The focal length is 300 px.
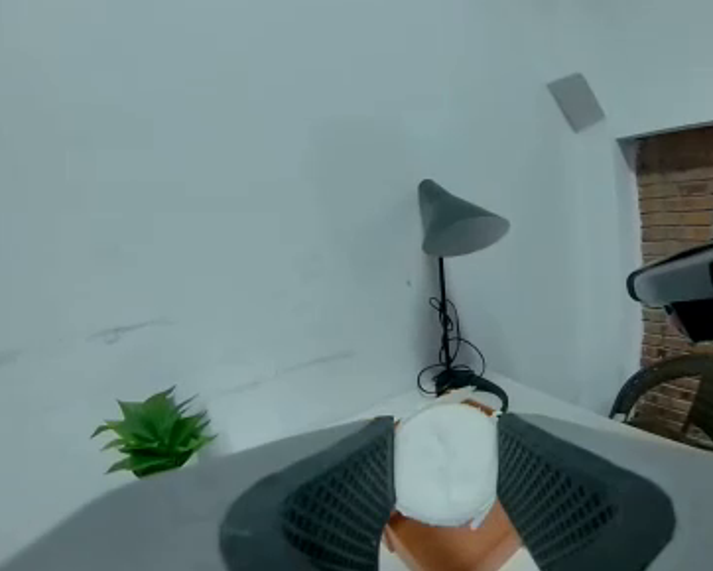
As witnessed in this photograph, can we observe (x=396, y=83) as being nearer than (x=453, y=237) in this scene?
No

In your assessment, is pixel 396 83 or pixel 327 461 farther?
pixel 396 83

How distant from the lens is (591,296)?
3.124ft

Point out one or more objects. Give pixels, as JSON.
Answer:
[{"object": "orange box", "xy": [455, 550]}]

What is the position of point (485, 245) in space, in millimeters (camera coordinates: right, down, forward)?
(222, -71, 479)

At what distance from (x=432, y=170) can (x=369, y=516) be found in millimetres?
704

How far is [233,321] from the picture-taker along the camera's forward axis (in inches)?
21.73

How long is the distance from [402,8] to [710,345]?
1.591m

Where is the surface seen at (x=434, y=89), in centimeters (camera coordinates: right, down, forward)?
(17.4, -50.0, 65.0)

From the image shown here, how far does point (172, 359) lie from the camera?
1.696 feet

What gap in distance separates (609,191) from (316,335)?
1.114 metres

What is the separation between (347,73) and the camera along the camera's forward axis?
22.49 inches

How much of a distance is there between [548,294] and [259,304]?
895 mm

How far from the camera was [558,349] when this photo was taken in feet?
3.073

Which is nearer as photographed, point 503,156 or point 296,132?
point 296,132

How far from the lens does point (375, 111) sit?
23.82 inches

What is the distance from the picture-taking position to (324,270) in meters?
0.605

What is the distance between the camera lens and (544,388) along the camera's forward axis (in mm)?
926
